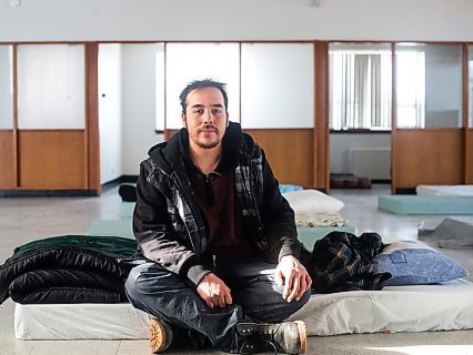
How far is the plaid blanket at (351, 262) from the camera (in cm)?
284.2
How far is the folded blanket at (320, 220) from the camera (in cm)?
486.7
